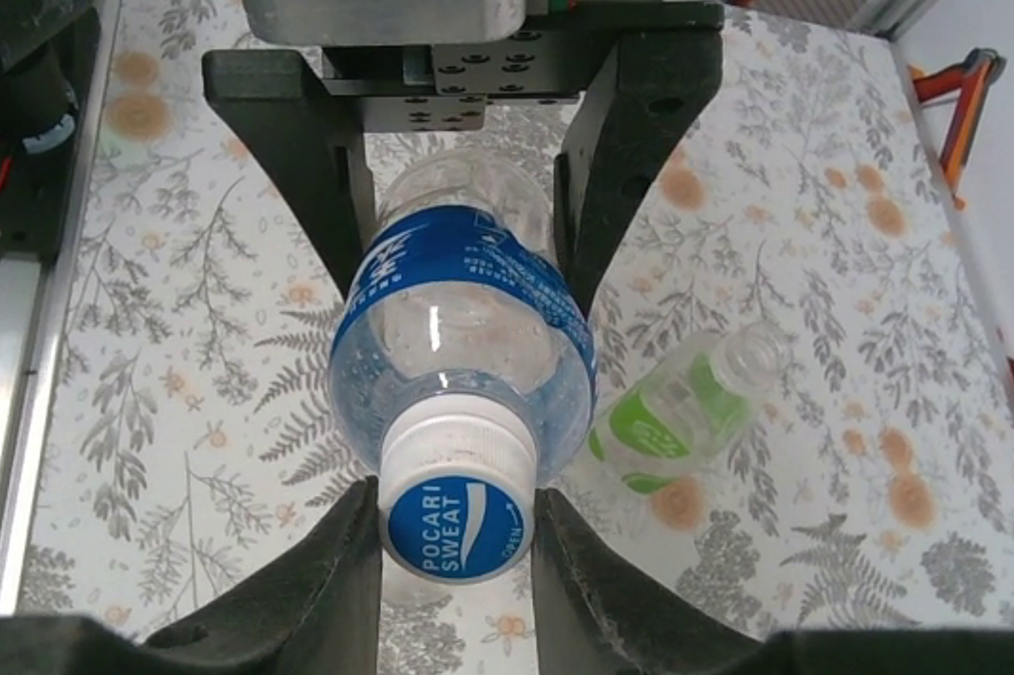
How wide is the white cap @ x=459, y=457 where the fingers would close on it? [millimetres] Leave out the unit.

28

